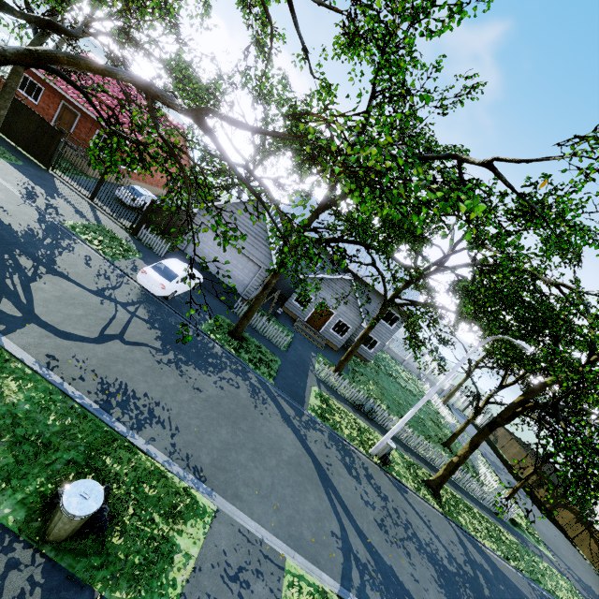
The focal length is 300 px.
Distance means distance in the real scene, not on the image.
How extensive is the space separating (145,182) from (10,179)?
45.2 ft

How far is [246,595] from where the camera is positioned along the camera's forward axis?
6.62 m

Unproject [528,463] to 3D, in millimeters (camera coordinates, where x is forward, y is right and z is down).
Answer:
(32938, 25166, 18064)

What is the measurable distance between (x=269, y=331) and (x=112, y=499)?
531 inches

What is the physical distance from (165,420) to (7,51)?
349 inches

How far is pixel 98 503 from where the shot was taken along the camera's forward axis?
5.43 metres

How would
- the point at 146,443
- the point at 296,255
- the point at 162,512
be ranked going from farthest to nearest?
the point at 296,255
the point at 146,443
the point at 162,512

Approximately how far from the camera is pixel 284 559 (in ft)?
26.2

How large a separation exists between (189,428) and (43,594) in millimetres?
4778

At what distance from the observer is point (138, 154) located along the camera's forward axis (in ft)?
28.0

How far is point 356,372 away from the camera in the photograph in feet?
80.6

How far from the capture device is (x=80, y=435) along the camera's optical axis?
23.6 ft

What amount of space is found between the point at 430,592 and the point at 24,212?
72.4ft

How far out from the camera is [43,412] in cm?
701

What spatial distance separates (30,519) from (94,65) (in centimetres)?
797

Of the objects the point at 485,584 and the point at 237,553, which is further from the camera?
the point at 485,584

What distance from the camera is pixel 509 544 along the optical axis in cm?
1700

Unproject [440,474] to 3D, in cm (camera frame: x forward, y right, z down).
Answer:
(1630, 766, 950)

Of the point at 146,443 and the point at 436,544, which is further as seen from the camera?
the point at 436,544

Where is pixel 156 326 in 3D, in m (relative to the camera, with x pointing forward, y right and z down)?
(12.77, -6.09, 1.14)

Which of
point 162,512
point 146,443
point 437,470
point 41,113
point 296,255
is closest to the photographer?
point 162,512

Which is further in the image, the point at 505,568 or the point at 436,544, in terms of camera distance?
the point at 505,568

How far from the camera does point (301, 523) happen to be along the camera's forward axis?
30.3 feet
